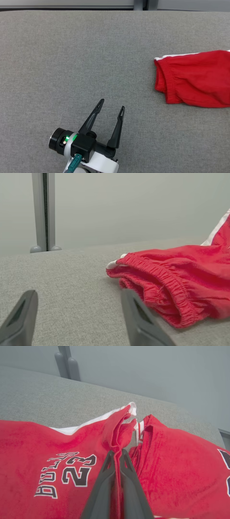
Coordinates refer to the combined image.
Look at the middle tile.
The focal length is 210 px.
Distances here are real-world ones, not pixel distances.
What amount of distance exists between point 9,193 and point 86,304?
500 mm

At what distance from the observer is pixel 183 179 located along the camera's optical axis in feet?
2.713

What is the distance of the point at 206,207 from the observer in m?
0.940

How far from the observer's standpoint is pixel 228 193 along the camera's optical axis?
0.959 meters

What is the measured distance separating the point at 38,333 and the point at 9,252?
0.545 metres

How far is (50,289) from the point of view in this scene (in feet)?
0.871

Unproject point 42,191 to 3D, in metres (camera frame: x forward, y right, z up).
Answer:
(0.632, -0.219, 0.205)

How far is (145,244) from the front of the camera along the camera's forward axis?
0.471 metres

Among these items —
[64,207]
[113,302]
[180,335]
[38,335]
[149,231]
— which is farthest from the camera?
[149,231]

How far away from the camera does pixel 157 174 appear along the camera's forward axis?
767 millimetres

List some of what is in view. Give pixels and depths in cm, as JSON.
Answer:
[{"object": "grey upright post", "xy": [42, 181], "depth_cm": 62.1}]

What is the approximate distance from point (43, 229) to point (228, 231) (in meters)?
0.527

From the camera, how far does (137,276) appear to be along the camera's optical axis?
0.829 feet

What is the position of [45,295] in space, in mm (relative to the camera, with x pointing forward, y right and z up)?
(251, -86, -45)

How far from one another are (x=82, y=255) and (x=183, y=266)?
0.603 ft

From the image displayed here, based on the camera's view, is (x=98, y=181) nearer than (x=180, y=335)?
No

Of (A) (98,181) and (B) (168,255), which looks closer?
(B) (168,255)

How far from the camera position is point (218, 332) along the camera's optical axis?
23.5 centimetres
